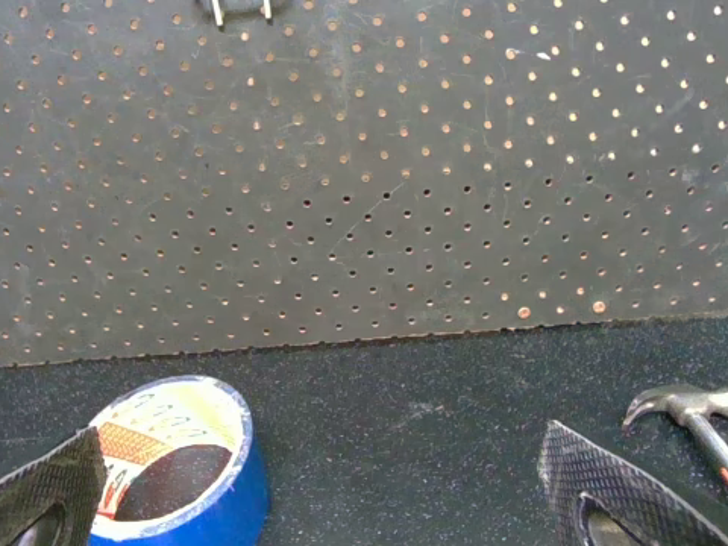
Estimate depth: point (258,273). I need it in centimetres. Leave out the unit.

33.5

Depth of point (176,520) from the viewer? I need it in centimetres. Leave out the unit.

18.5

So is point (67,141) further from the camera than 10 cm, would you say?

Yes.

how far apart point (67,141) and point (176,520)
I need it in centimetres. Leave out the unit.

24.1

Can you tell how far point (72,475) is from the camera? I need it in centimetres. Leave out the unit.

8.1

